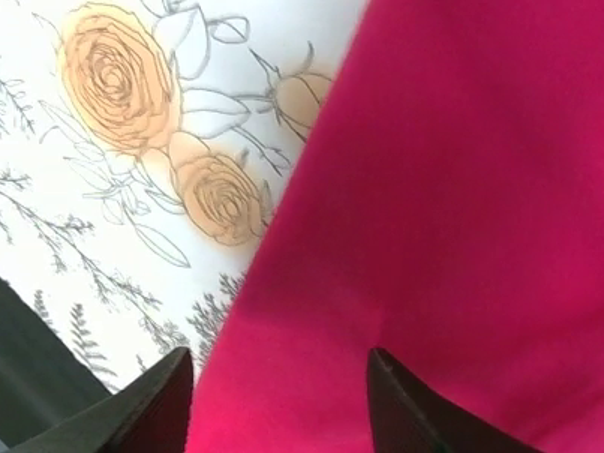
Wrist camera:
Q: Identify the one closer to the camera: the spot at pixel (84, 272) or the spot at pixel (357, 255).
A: the spot at pixel (357, 255)
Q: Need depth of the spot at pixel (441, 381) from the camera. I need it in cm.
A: 14.9 cm
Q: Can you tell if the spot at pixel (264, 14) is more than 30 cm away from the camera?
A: no
